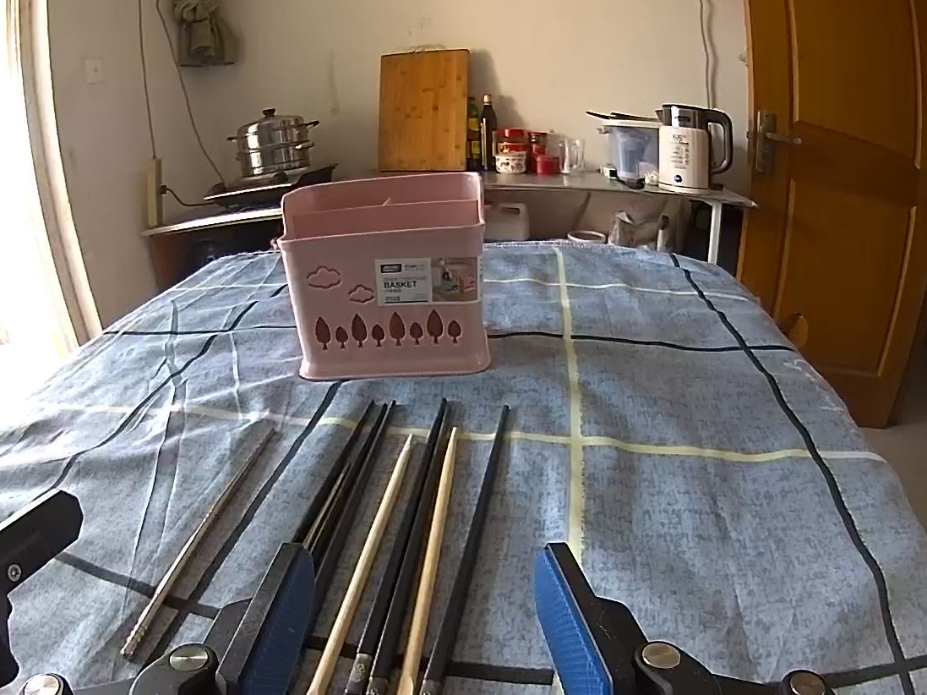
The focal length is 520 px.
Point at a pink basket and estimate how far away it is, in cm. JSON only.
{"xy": [378, 256], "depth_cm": 34.3}
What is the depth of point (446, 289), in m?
0.356
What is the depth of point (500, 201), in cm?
158.0
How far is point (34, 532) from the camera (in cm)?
12.3
